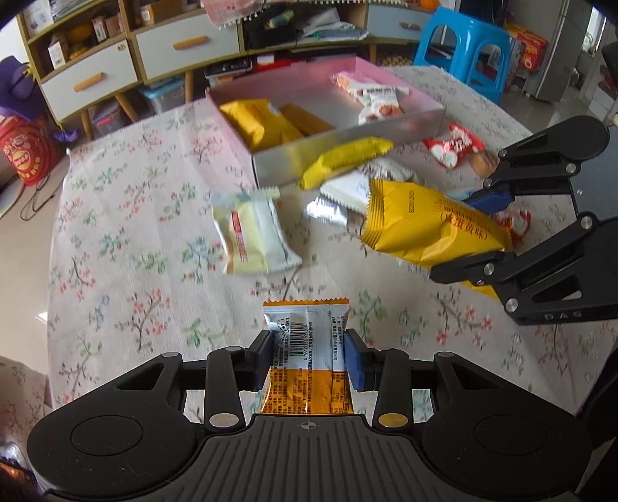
viewer distance to the red packet at (454, 145) = 28 centimeters
spatial distance the spot at pixel (169, 343) to the spot at pixel (540, 237) = 38 centimeters
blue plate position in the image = Not found
nearer to lens (the orange-and-silver packet / the spot at pixel (132, 327)) = The orange-and-silver packet
yellow packet position in the image = (344, 156)
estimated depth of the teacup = No teacup in this image
